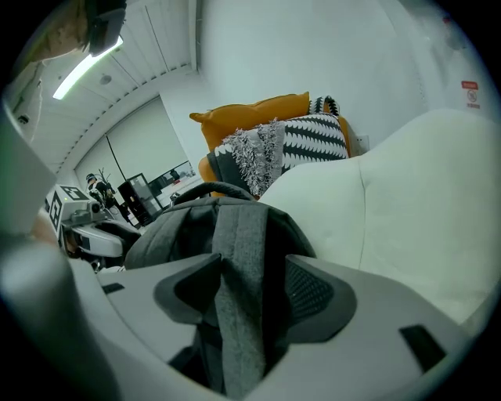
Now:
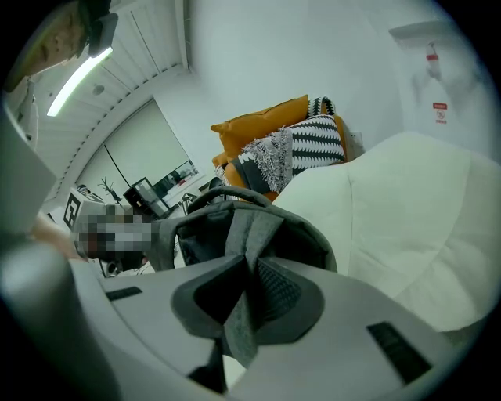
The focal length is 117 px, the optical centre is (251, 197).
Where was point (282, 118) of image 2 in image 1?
[276, 112]
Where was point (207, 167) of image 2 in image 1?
hidden
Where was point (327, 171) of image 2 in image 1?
[329, 165]
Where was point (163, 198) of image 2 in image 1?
[157, 197]
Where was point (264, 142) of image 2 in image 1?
[247, 133]
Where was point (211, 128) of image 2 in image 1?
[190, 116]
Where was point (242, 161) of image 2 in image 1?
[217, 154]
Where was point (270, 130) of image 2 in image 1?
[259, 122]
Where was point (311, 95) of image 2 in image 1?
[313, 96]
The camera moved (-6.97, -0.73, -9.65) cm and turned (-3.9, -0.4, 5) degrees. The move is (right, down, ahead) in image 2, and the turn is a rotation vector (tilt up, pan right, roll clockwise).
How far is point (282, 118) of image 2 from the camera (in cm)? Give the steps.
Match in image 1: (276, 112)
Lens distortion: too large to triangulate
Estimated depth ~ 46.3 cm
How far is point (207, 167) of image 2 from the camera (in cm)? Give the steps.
Match in image 1: hidden, so can't triangulate
Estimated depth ~ 270.0 cm
